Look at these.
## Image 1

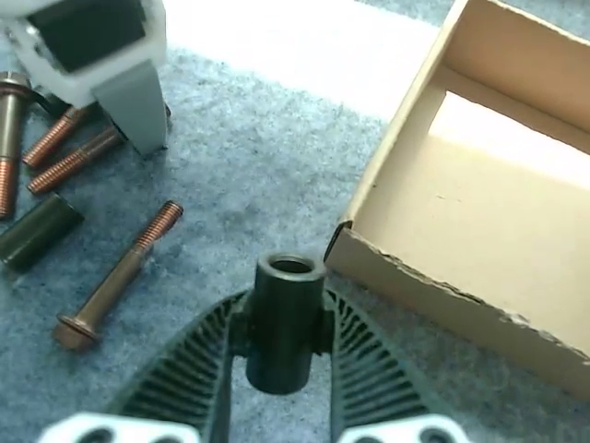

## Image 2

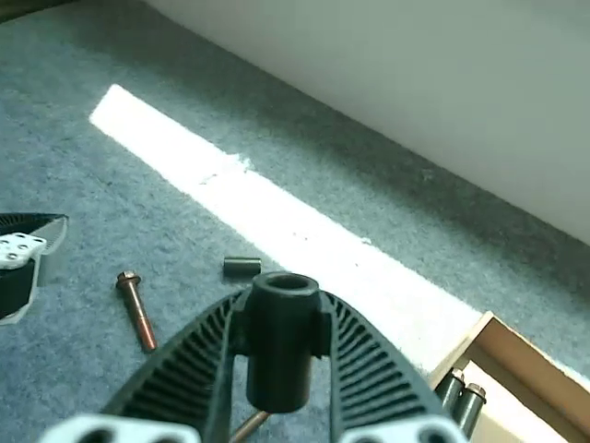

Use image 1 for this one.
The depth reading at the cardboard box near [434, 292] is 155 millimeters.
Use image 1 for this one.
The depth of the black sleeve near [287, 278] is 102 millimeters.
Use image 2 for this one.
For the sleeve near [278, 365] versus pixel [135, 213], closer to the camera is the sleeve near [278, 365].
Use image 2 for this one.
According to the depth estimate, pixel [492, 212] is 499 millimeters from the camera.
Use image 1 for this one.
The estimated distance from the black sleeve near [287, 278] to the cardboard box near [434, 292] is 75 millimeters.
